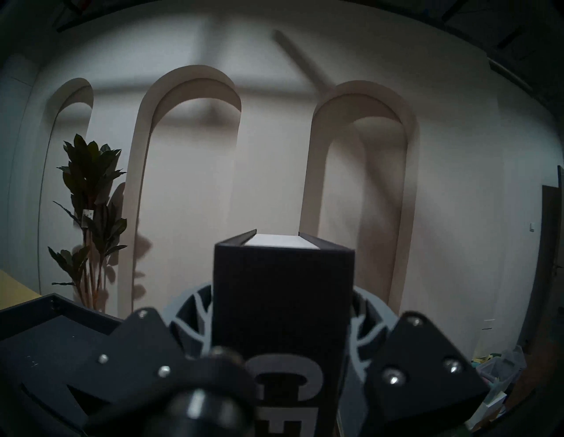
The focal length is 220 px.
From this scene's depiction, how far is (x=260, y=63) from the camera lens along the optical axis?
1.430m

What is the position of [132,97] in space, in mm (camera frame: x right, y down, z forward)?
(-1124, -938, 1448)

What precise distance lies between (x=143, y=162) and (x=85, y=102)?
1.011 metres

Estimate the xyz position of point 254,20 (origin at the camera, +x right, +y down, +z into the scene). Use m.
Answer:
(-0.187, -1.541, 1.427)

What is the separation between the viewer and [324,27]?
1.417 metres

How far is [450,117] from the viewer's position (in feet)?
4.580

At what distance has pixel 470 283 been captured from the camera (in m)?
1.389

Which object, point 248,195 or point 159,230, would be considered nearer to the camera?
point 248,195

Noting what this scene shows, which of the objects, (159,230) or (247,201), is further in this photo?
(159,230)

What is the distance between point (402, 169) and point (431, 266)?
754 mm

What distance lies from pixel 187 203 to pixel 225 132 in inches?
24.64

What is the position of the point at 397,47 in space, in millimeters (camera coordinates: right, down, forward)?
(920, -1347, 1406)

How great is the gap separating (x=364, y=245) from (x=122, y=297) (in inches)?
76.18

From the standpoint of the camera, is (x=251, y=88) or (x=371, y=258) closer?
(x=251, y=88)

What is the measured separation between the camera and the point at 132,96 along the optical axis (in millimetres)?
1448

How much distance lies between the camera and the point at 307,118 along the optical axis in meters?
1.425

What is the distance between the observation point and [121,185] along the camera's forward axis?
4.777 feet

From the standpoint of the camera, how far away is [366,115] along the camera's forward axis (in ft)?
5.270

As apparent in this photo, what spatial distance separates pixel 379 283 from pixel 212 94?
1999mm

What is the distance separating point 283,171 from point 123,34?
6.423 ft

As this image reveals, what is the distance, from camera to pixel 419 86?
1.404 meters
